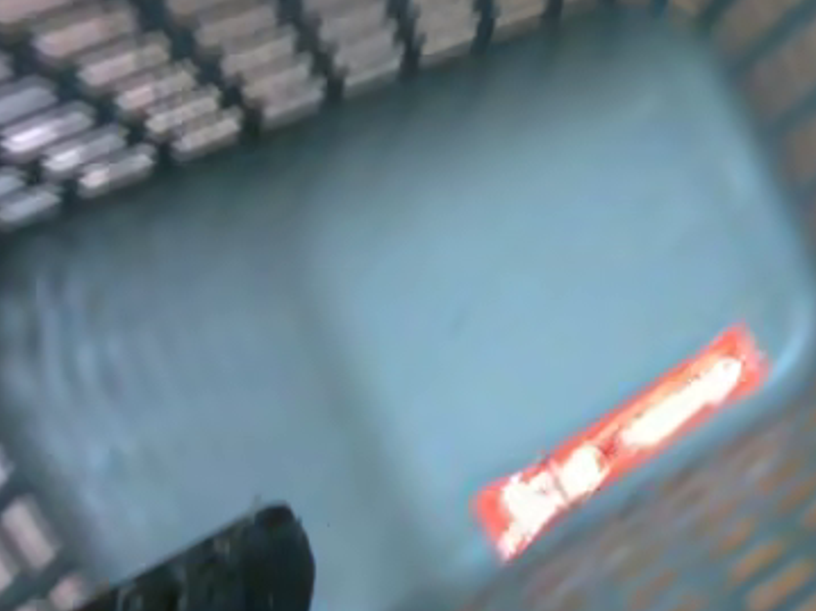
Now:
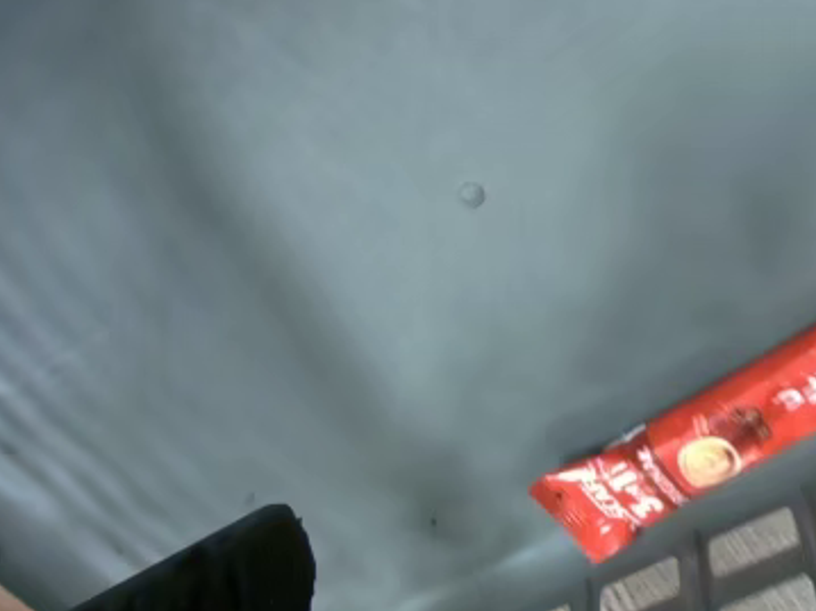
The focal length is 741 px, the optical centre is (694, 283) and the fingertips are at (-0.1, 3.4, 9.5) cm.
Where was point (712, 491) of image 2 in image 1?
[585, 496]
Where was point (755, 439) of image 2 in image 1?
[608, 459]
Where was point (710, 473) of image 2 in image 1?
[582, 483]
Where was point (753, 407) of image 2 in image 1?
[607, 440]
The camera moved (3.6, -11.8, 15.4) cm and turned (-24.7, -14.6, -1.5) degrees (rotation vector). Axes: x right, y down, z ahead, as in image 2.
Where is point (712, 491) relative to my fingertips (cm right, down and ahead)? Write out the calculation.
In image 1: (585, 496)
Lens distortion: small
Without the rotation = (585, 496) rotated by (24.7, 14.6, 1.5) degrees = (777, 168)
Disparity in y = 168 − 491 = -323 px
Pixels from centre = 168 − 283 = -115 px
Depth = (focal length × move down − pixels from centre × move ahead) / disparity = (741 × (-11.8) − (-115) × 15.4) / (-323) = (-8743.8 − (-1771)) / (-323) = -6972.8 / (-323) = 21.6 cm
Right of the camera = (x − centre x) × depth / focal length = (712 − 694) × 21.6 / 741 = 0.5 cm
Down from the camera = (y − centre y) × depth / focal length = (491 − 283) × 21.6 / 741 = 6.1 cm
Offset = (right, down, depth) − fingertips = (0.5, 6.1, 21.6) − (-0.1, 3.4, 9.5) = (0.6, 2.7, 12.1) cm
Between the fingers? no
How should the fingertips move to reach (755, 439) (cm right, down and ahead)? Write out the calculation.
In image 1: (608, 459)
Lens distortion: small
Without the rotation = (608, 459) rotated by (24.7, 14.6, 1.5) degrees = (801, 133)
Disparity in y = 133 − 439 = -306 px
Pixels from centre = 133 − 283 = -150 px
Depth = (focal length × move down − pixels from centre × move ahead) / disparity = (741 × (-11.8) − (-150) × 15.4) / (-306) = (-8743.8 − (-2310)) / (-306) = -6433.8 / (-306) = 21.0 cm
Right of the camera = (x − centre x) × depth / focal length = (755 − 694) × 21.0 / 741 = 1.7 cm
Down from the camera = (y − centre y) × depth / focal length = (439 − 283) × 21.0 / 741 = 4.4 cm
Offset = (right, down, depth) − fingertips = (1.7, 4.4, 21.0) − (-0.1, 3.4, 9.5) = (1.8, 1.0, 11.5) cm
Between the fingers? no
